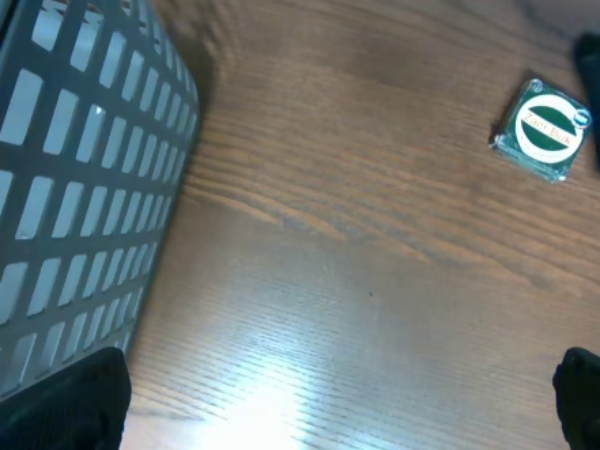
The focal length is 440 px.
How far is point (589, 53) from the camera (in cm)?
22.9
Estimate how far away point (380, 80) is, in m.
0.387
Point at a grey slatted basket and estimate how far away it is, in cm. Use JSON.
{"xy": [52, 158], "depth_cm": 18.2}
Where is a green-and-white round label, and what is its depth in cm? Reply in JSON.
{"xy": [554, 123], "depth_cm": 35.8}
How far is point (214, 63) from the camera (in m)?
0.391
